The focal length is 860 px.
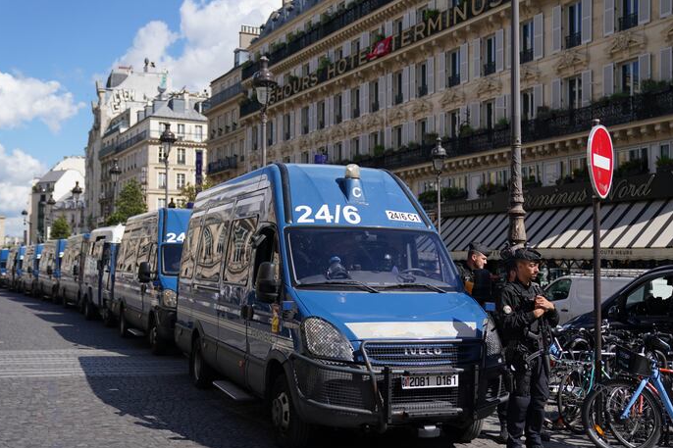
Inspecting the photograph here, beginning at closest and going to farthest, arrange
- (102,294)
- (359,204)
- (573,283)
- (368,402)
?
(368,402)
(359,204)
(573,283)
(102,294)

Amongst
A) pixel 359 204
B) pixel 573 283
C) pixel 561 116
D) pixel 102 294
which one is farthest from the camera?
pixel 561 116

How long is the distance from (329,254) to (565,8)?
85.6 feet

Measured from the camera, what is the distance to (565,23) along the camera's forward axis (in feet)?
103

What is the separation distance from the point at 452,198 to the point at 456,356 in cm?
2990

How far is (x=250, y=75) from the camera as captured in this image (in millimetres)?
62387

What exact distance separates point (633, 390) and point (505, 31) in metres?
28.2

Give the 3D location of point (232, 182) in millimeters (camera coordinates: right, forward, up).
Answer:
(-1290, 10745, 513)

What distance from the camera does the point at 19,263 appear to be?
46.6 metres

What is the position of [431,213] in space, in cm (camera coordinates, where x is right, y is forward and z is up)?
(413, 3752, 47)

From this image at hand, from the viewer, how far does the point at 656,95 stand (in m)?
26.5

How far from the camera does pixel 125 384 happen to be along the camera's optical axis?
1172cm

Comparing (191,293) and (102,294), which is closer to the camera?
(191,293)

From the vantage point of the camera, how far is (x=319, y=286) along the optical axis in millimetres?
7671

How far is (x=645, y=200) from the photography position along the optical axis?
2688 cm

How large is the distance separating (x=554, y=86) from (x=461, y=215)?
7169 millimetres

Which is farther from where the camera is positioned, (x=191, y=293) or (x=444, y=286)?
(x=191, y=293)

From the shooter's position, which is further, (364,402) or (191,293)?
(191,293)

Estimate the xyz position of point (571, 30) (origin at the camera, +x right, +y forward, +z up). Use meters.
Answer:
(8.50, 31.09, 6.99)

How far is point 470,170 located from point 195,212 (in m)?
24.6

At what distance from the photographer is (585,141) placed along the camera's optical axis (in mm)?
28829

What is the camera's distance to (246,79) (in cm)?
6270

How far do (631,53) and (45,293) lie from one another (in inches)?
980
